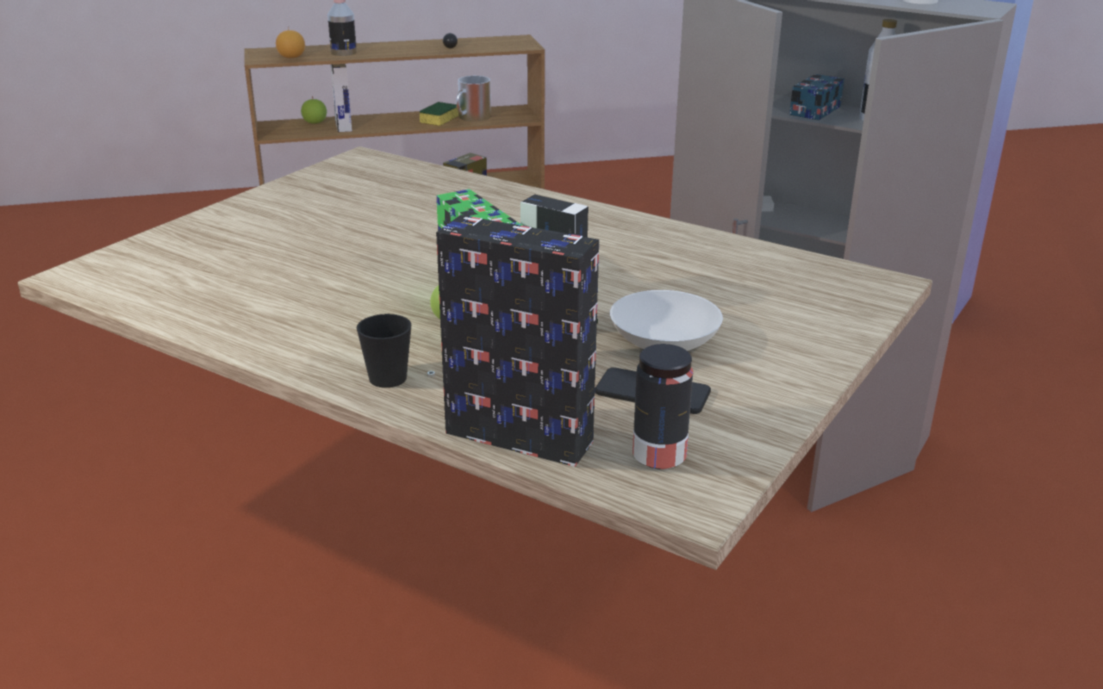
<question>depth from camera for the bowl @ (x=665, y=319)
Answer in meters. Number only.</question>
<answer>1.69</answer>
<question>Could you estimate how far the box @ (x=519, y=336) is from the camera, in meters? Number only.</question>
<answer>1.30</answer>
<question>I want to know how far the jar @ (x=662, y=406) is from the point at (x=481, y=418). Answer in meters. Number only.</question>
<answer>0.23</answer>
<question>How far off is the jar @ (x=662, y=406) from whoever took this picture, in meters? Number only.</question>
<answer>1.30</answer>
